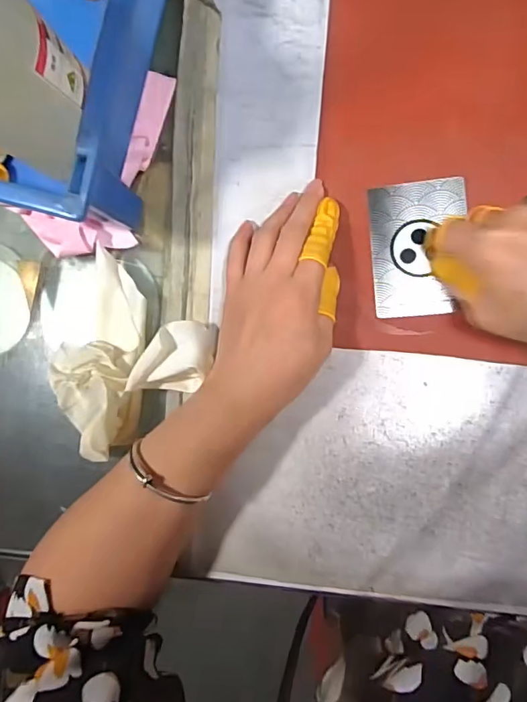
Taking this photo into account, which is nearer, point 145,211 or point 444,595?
point 444,595

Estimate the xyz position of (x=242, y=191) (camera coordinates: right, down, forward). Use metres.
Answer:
(-0.015, -0.114, 0.355)

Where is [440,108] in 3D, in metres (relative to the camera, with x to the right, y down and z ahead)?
(0.120, -0.164, 0.334)

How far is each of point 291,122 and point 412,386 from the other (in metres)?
0.203

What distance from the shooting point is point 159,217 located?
1.228 ft

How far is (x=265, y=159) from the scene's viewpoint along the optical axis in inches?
13.94

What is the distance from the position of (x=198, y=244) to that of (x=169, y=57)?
0.145 meters

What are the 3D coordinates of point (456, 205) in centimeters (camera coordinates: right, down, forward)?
(12.5, -9.4, 32.1)

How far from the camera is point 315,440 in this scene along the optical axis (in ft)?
1.110

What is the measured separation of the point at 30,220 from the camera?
0.379 meters

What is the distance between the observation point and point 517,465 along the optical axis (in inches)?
12.56

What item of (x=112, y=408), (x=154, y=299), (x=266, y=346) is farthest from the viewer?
(x=154, y=299)

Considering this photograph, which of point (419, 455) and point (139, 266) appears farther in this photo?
point (139, 266)

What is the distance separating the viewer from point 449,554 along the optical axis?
0.323 m

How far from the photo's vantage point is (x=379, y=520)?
32.9 cm

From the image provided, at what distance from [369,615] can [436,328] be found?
26.5 cm

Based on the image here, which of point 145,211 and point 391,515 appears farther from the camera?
point 145,211

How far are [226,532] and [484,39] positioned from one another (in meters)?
0.380

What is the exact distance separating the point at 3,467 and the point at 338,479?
0.851 ft

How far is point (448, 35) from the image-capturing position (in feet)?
1.099

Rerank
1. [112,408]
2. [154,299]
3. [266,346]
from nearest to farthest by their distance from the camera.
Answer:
[266,346] → [112,408] → [154,299]

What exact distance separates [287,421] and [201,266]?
127 mm

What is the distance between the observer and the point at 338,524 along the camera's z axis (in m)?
0.333
